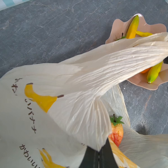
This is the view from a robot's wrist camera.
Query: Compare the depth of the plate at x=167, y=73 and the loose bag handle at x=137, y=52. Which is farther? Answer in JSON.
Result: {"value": "plate"}
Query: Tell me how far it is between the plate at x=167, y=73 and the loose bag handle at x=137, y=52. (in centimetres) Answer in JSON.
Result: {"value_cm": 26.6}
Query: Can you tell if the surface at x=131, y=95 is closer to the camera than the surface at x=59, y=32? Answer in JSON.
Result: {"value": true}
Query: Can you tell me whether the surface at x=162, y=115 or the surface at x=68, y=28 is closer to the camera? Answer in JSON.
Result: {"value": "surface at x=162, y=115"}
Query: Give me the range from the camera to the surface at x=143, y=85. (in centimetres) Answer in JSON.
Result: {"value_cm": 25.2}
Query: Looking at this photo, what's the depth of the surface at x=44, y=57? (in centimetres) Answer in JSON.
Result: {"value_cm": 33.4}
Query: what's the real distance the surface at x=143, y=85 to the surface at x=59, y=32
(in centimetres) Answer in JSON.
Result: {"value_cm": 33.3}
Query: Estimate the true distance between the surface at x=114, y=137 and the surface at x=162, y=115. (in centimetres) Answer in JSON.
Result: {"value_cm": 18.9}
